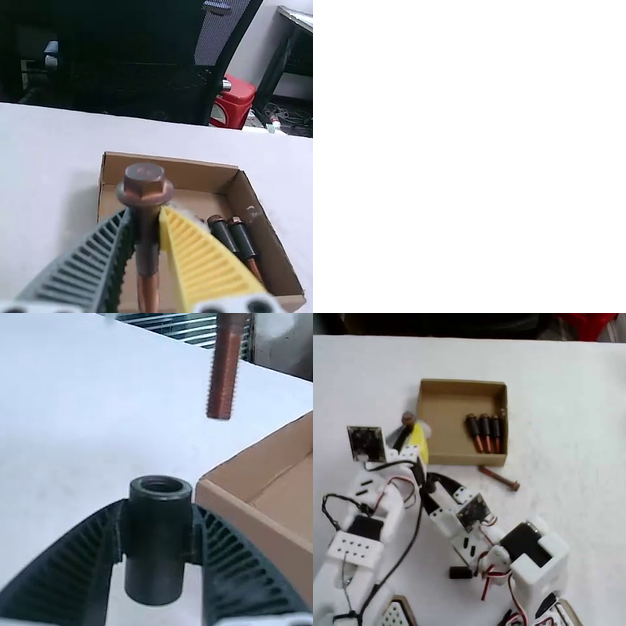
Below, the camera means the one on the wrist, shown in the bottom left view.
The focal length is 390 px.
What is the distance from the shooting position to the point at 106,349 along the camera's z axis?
0.48 metres

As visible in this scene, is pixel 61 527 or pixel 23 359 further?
pixel 23 359

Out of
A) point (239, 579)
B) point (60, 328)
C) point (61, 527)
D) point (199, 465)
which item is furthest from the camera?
point (60, 328)

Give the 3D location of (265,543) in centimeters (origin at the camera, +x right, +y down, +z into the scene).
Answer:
(4.4, 3.0, 16.1)

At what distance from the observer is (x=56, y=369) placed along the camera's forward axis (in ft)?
1.36

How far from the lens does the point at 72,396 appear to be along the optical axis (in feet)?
1.19

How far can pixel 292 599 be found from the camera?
0.284ft

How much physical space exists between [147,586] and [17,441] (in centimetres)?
20.5

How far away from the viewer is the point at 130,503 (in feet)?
0.40

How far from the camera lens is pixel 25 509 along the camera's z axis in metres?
0.23

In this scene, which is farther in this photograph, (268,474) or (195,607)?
(268,474)

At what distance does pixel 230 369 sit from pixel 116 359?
35.1 cm

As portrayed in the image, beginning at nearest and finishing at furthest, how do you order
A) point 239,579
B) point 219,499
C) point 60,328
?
1. point 239,579
2. point 219,499
3. point 60,328

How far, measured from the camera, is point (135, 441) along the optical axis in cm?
30.3

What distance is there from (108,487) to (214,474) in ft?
0.27

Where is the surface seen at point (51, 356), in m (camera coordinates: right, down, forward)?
(-0.120, -0.129, 0.449)

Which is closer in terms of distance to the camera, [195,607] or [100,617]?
[100,617]

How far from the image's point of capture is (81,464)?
27.3 centimetres

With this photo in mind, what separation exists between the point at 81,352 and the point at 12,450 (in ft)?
0.73

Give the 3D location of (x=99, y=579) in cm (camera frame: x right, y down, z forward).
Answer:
(-1.4, 2.7, 9.9)

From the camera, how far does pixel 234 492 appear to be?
222 mm

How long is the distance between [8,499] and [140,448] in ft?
0.33

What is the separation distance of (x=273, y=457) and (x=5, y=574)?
0.16m
